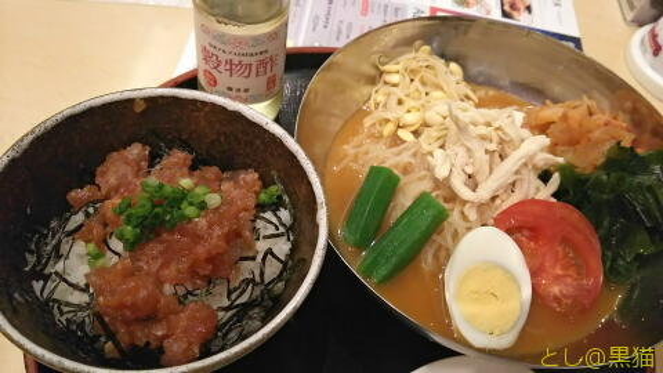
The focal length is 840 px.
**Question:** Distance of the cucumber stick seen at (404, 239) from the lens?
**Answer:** Estimated at 40.2 centimetres.

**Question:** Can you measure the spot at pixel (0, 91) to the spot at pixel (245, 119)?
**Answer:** 17.7 centimetres or so.

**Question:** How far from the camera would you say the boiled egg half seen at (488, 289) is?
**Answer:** I'd estimate 38.4 centimetres.

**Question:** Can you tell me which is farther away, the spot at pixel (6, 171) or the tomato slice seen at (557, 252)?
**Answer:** The tomato slice seen at (557, 252) is the more distant one.

